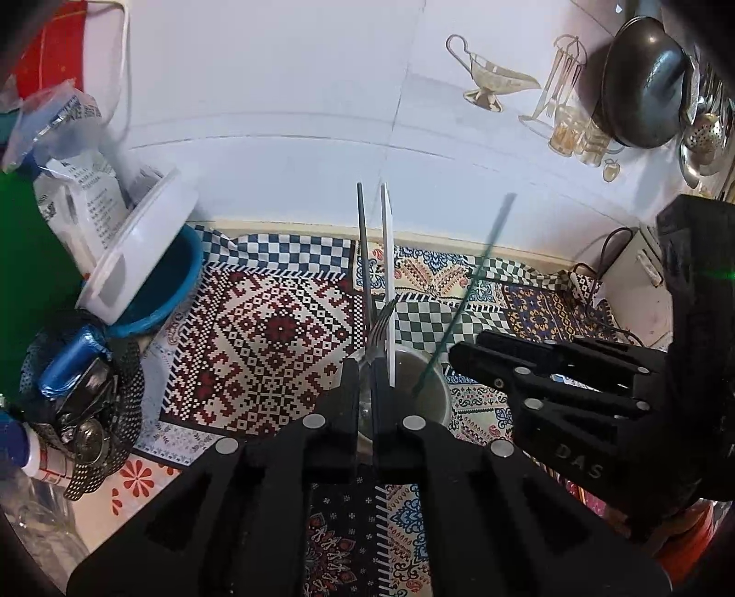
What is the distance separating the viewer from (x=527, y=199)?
0.365 m

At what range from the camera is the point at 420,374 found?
0.224 metres

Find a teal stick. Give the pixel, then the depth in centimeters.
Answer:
(466, 292), 38.5 centimeters

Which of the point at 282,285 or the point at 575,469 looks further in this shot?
the point at 282,285

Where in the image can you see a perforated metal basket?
[87, 404]

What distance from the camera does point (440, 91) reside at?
246mm

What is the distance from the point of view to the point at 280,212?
14.15 inches

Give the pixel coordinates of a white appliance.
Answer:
(643, 271)

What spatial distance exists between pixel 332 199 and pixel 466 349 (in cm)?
27.8

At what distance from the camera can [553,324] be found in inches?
16.03

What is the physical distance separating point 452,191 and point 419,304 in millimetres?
162

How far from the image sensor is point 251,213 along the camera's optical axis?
35.4cm

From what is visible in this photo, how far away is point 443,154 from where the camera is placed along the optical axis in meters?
0.311

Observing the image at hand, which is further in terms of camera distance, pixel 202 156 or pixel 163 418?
pixel 202 156

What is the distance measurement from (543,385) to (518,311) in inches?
14.21

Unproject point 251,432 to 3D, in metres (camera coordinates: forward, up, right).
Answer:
(0.234, -0.132, -0.113)

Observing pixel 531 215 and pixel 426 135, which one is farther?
pixel 531 215

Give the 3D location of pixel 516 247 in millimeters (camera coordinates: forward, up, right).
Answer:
(443, 86, 260)

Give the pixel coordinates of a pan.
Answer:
(643, 82)

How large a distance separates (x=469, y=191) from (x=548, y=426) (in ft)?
1.149

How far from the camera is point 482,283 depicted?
421mm
